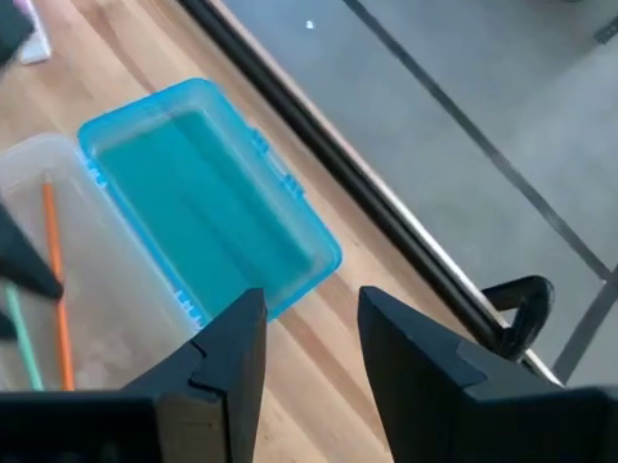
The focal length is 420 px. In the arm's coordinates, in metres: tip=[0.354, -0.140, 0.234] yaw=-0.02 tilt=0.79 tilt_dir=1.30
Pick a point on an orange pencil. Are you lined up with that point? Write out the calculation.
Orange pencil: at (66, 353)
Going straight down, the gripper lands at: (213, 375)
Gap right in the image: about -0.106 m
Gap up in the image: about 0.012 m
Image right, in the arm's axes = (cos(yaw), sin(yaw)) = (cos(-0.02), sin(-0.02)) = (1.000, -0.020)
Image up, in the arm's axes = (-sin(yaw), cos(yaw)) = (0.020, 1.000)
Move = gap right * image right + gap up * image up = -0.106 * (1.000, -0.020) + 0.012 * (0.020, 1.000) = (-0.106, 0.014) m
New position = tip + move = (0.354, -0.140) + (-0.106, 0.014) = (0.248, -0.126) m
Length of the move = sqrt((-0.106)^2 + 0.014^2) = 0.107 m
Lined up (within 0.02 m)? 0.107 >= 0.02, so no
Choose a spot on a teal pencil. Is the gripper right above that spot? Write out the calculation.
Teal pencil: at (26, 349)
Going straight down, the gripper lands at: (213, 375)
Gap right in the image: about -0.133 m
Gap up in the image: about 0.013 m
Image right, in the arm's axes = (cos(yaw), sin(yaw)) = (cos(-0.02), sin(-0.02)) = (1.000, -0.020)
Image up, in the arm's axes = (-sin(yaw), cos(yaw)) = (0.020, 1.000)
Move = gap right * image right + gap up * image up = -0.133 * (1.000, -0.020) + 0.013 * (0.020, 1.000) = (-0.133, 0.016) m
New position = tip + move = (0.354, -0.140) + (-0.133, 0.016) = (0.221, -0.124) m
Length of the move = sqrt((-0.133)^2 + 0.016^2) = 0.134 m
Lined up (within 0.02 m)? 0.134 >= 0.02, so no
